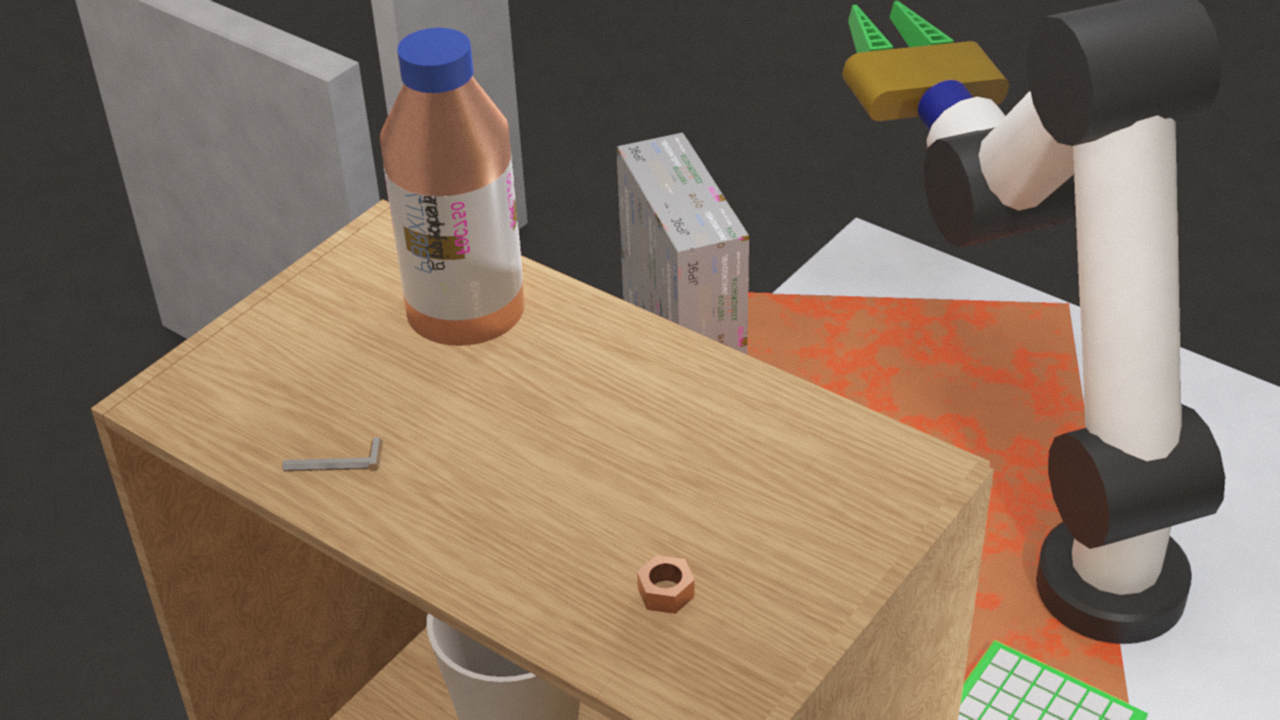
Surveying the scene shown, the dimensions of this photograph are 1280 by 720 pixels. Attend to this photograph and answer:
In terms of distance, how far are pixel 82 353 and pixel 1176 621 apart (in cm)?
212.9

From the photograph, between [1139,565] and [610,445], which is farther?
[1139,565]

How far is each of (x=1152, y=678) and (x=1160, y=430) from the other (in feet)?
0.688

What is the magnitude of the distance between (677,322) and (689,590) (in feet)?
2.868

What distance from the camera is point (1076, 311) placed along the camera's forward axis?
173.0 centimetres

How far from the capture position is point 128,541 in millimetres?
2676

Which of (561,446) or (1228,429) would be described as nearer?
(561,446)

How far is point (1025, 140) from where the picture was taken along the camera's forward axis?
4.410 ft

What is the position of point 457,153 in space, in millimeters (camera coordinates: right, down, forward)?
(-75, -85, 726)

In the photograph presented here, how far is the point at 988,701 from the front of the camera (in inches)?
53.21

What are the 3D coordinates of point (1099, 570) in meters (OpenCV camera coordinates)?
(0.365, 0.167, 1.399)

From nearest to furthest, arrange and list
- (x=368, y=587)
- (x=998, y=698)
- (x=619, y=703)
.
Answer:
(x=619, y=703) → (x=368, y=587) → (x=998, y=698)

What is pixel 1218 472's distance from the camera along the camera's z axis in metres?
1.334

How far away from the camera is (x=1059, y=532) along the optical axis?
4.786 feet

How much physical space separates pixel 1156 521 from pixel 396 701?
24.76 inches

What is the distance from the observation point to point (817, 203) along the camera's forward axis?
10.774 ft

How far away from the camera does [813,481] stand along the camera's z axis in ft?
2.354
